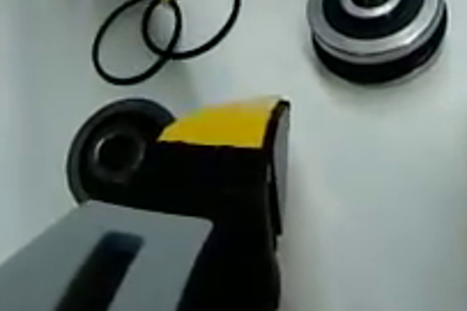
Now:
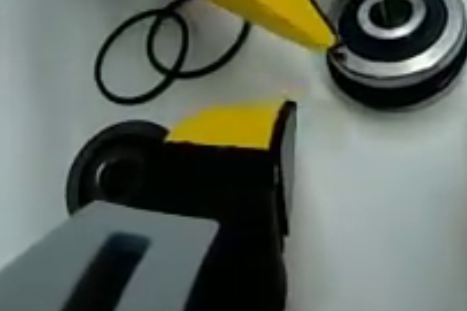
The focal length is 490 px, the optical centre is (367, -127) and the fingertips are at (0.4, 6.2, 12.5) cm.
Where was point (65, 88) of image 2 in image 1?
[63, 71]
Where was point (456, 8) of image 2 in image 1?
out of view
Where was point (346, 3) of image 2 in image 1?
out of view
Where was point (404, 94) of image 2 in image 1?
[385, 69]
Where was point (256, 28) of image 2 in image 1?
[246, 8]
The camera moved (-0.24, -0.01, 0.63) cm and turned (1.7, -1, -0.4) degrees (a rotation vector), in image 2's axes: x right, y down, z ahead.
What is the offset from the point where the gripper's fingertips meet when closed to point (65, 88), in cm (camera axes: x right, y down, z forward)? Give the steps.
Same point in image 1: (63, 71)
Lens distortion: too large to triangulate
Depth ≈ 14.7 cm
Right of the camera ≈ -11.5 cm
Down from the camera ≈ 8.2 cm
From the fingertips = (right, down, depth) - fingertips = (-11.5, 8.2, 14.7) - (0.4, 6.2, 12.5) = (-11.9, 2.0, 2.2) cm
Between the fingers? no
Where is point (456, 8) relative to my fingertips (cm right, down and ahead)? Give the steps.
Same point in image 1: out of view, so can't triangulate
Depth ≈ 13.3 cm
Right of the camera ≈ 2.5 cm
Down from the camera ≈ 3.8 cm
From the fingertips = (right, down, depth) - fingertips = (2.5, 3.8, 13.3) - (0.4, 6.2, 12.5) = (2.1, -2.4, 0.8) cm
Between the fingers? no
